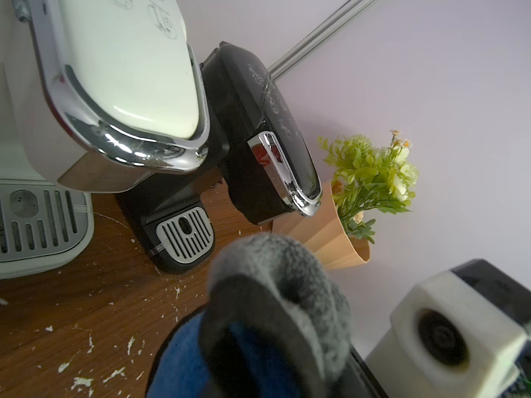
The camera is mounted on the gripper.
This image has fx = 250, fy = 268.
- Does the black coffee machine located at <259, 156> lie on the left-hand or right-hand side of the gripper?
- Left
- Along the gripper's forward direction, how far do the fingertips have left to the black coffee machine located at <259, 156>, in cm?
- 18.0 cm
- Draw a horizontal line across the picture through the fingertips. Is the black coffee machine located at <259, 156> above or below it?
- Above
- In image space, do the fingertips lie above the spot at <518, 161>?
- No
